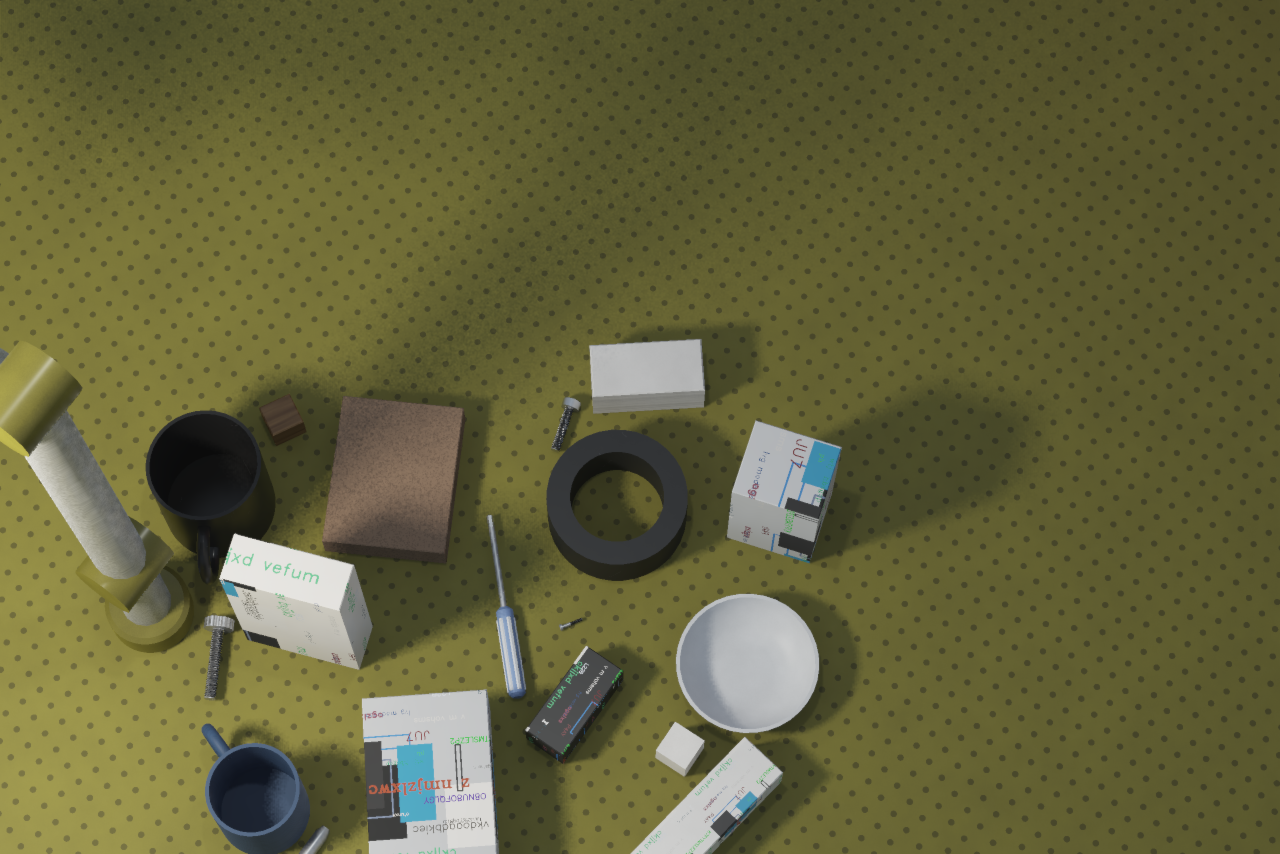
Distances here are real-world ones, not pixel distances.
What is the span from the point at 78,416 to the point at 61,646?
0.645 feet

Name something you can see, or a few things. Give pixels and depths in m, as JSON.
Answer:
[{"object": "bolt", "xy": [565, 420], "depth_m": 2.521}, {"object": "mug", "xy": [210, 485], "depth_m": 2.508}]

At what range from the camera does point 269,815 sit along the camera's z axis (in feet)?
7.94

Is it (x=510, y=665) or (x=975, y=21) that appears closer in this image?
(x=510, y=665)

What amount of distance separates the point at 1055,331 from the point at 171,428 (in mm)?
738

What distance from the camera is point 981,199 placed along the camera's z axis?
259.8cm

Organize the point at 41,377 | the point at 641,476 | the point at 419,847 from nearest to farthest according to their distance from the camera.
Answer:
the point at 41,377 < the point at 419,847 < the point at 641,476

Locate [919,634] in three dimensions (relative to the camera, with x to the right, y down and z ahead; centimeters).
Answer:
(22.7, 16.8, 247.5)

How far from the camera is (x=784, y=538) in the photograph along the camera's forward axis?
2.45 metres

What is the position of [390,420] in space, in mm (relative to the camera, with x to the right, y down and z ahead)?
(-204, -5, 2500)

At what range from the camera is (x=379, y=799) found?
2364 millimetres

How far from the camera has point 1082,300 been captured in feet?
8.43

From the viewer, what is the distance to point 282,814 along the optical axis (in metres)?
2.42

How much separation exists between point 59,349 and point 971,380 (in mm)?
762

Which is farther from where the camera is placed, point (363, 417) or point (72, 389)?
point (363, 417)

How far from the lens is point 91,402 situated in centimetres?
253.5

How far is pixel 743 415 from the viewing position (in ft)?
8.31

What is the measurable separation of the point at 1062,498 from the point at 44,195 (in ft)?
2.94
